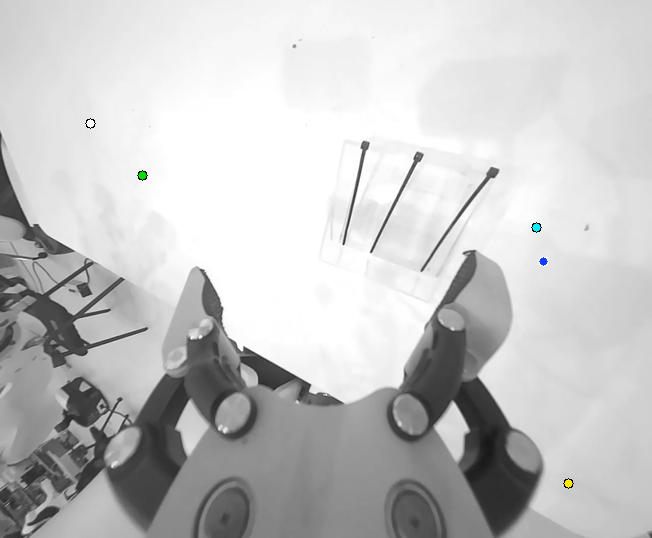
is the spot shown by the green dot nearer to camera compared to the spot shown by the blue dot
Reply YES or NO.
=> NO
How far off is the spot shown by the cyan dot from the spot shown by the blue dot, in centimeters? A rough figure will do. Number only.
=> 3
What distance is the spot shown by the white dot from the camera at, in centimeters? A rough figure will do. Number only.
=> 30
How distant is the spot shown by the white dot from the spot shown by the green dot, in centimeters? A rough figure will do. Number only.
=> 10
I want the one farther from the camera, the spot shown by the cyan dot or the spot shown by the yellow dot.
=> spot shown by the yellow dot
